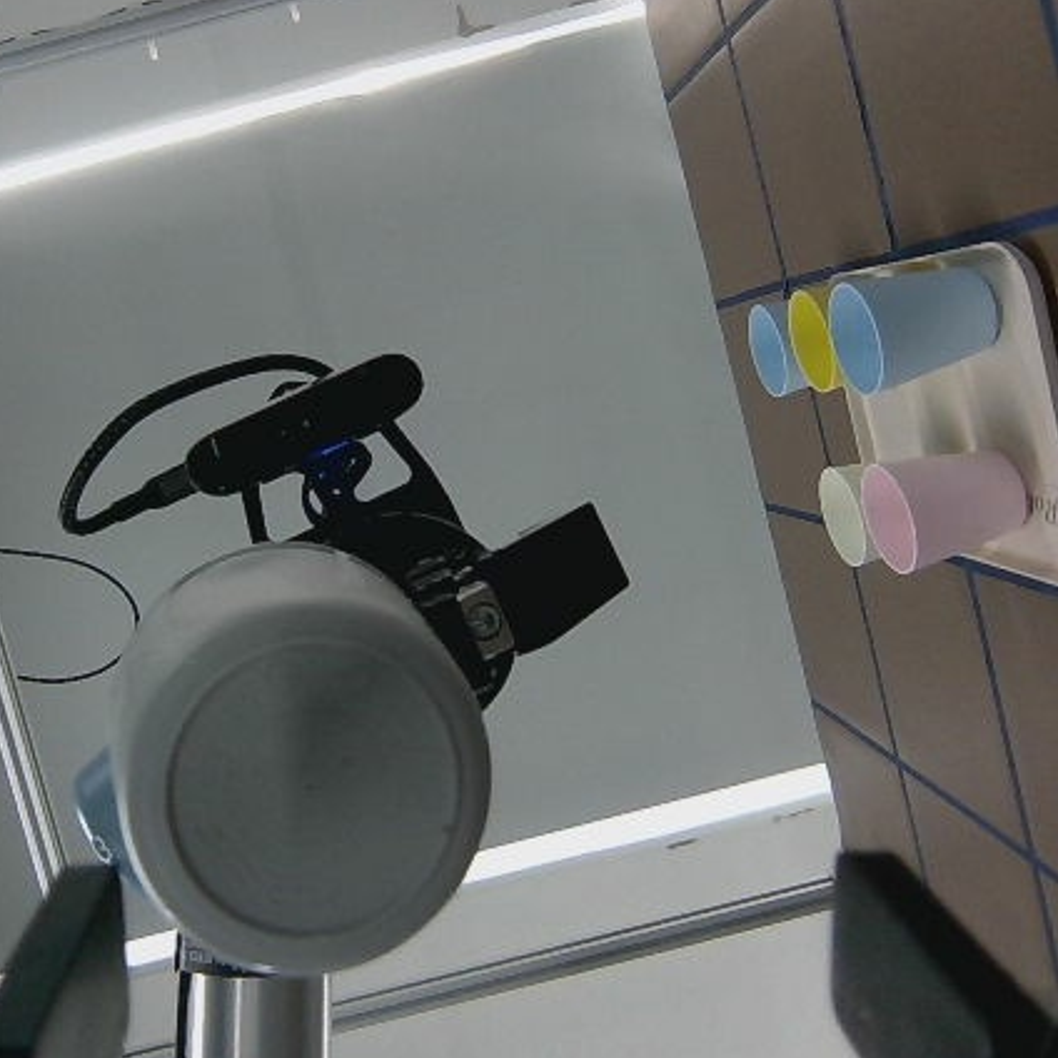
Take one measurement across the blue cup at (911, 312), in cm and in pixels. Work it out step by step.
Real span ~ 6.6 cm
Opposite edges: (901, 275), (929, 373)
Span in pixels = sqrt((929 - 901)**2 + (373 - 275)**2) = 102 px
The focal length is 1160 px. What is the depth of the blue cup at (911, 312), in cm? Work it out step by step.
Distance from the camera = focal length * real span / span in pixels = 1160 * 6.6 / 102 = 75.1 cm
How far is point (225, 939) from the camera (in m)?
0.277
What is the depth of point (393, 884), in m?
0.284
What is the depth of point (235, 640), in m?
0.286
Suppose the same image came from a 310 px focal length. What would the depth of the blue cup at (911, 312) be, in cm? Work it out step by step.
Distance from the camera = focal length * real span / span in pixels = 310 * 6.6 / 102 = 20.1 cm
